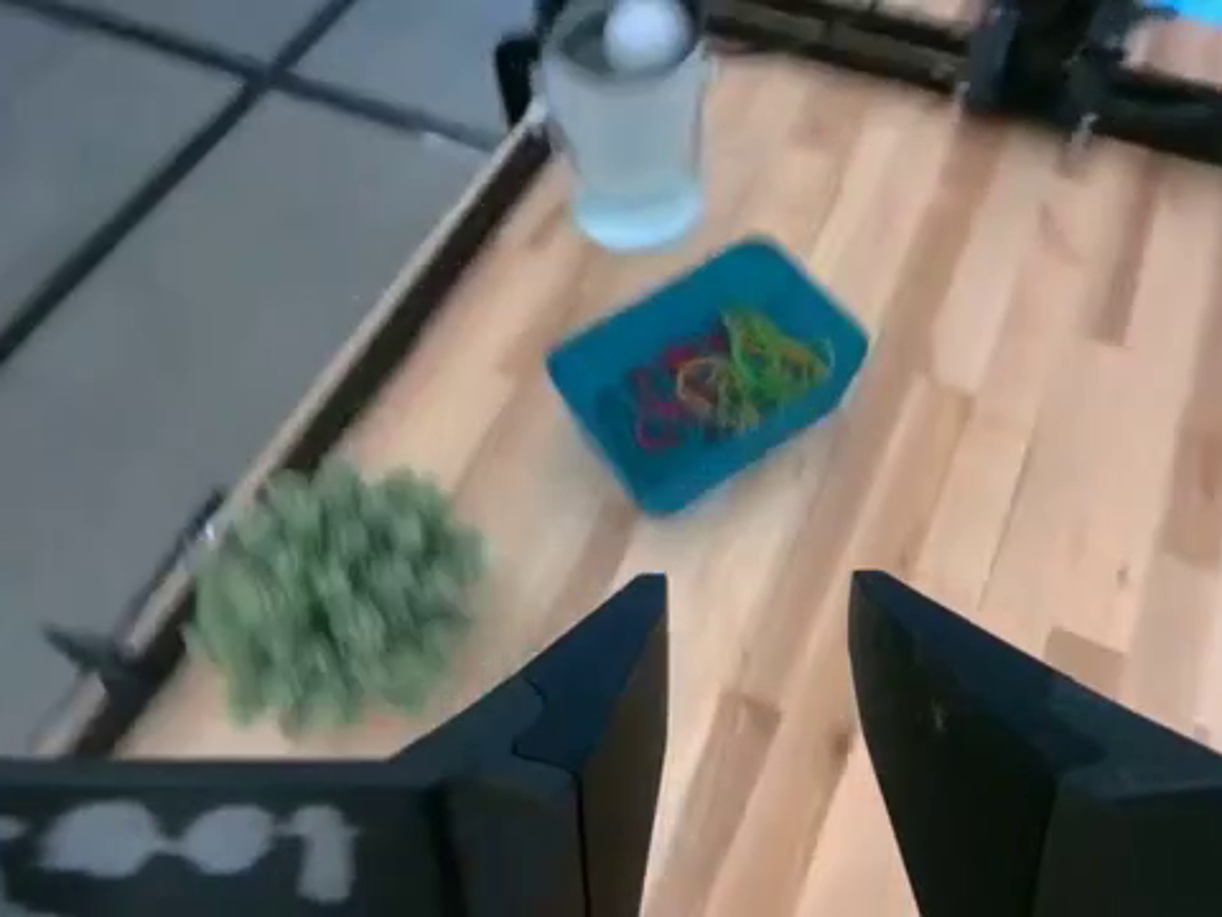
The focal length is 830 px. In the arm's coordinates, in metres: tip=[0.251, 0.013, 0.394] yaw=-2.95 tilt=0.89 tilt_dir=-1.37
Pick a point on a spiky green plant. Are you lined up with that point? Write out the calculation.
Spiky green plant: at (342, 571)
Going straight down, the gripper lands at: (714, 873)
Error right in the image ≈ -0.183 m
Error up in the image ≈ 0.122 m
Image right, in the arm's axes = (cos(yaw), sin(yaw)) = (cos(-2.95), sin(-2.95)) = (-0.982, -0.190)
Image up, in the arm's axes = (-sin(yaw), cos(yaw)) = (0.190, -0.982)
Move = error right · image right + error up · image up = -0.183 · (-0.982, -0.190) + 0.122 · (0.190, -0.982) = (0.203, -0.085) m
New position = tip + move = (0.251, 0.013) + (0.203, -0.085) = (0.454, -0.072) m
Distance to move = √(0.203² + (-0.085)²) = 0.220 m
Lined up (within 0.02 m)? 0.220 ≥ 0.02, so no
